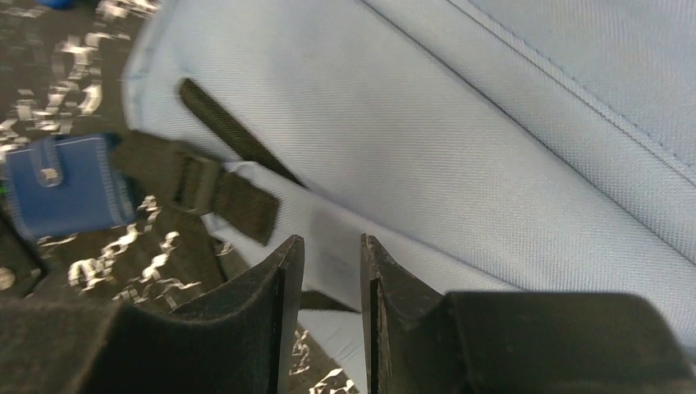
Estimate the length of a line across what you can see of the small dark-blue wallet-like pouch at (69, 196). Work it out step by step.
Real size ≈ 7.7 cm
Endpoints: (59, 136), (75, 232)
Apparent size = √((75 − 59)² + (232 − 136)²) = 97 px
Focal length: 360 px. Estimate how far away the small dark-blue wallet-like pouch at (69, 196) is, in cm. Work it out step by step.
Depth = focal length × real size / apparent size = 360 × 7.7 / 97 = 28.6 cm
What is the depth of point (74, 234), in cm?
30.9
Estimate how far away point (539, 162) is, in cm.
14.8
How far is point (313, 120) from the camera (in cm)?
17.5
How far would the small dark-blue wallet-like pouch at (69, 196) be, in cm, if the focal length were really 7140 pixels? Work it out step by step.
Depth = focal length × real size / apparent size = 7140 × 7.7 / 97 = 566.8 cm
